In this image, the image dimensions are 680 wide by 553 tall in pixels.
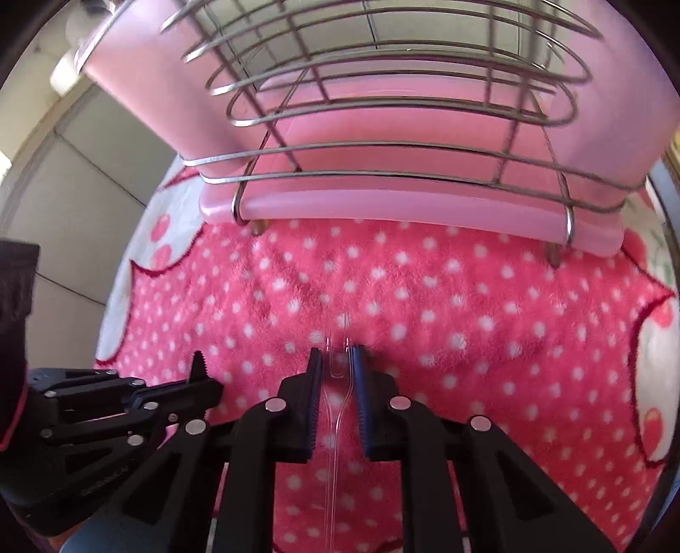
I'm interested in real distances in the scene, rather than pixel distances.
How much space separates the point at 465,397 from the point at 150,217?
0.316m

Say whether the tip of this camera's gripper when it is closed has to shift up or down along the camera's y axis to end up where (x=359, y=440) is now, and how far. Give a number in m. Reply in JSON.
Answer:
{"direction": "down", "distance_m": 0.035}

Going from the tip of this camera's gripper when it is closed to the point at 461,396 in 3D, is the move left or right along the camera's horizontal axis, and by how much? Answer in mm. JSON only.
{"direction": "right", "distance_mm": 55}

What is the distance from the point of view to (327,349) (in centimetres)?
12.7

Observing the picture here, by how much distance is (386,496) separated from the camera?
94mm

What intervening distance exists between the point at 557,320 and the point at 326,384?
12.3 cm

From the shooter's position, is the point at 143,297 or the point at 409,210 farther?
the point at 143,297

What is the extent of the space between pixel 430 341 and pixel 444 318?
0.013 meters

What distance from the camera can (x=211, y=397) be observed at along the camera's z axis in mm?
130

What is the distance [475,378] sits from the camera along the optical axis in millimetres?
104

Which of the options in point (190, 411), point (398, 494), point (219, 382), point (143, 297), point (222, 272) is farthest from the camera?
point (143, 297)

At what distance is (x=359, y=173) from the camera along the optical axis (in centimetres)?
11.1

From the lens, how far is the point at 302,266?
0.149 m

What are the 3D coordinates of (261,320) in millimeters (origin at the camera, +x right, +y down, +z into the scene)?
(-43, 18, 142)

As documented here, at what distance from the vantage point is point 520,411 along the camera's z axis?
3.61 inches

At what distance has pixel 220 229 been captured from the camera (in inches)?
6.99

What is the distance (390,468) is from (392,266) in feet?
0.333

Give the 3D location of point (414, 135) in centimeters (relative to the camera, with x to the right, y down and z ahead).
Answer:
(3.8, -7.6, 11.0)

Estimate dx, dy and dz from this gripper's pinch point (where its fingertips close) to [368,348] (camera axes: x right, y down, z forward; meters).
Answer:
(0.013, -0.009, -0.008)

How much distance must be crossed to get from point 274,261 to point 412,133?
0.350 feet

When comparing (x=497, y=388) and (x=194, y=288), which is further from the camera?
(x=194, y=288)

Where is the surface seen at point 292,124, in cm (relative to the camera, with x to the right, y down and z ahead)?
(-2.9, -10.3, 13.9)

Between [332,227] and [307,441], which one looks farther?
[332,227]

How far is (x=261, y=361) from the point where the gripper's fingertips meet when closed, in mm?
44

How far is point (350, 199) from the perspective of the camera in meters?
0.117

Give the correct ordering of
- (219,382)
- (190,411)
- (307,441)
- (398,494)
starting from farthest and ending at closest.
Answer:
(219,382) > (190,411) > (398,494) > (307,441)

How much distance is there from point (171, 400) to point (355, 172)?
14.9 cm
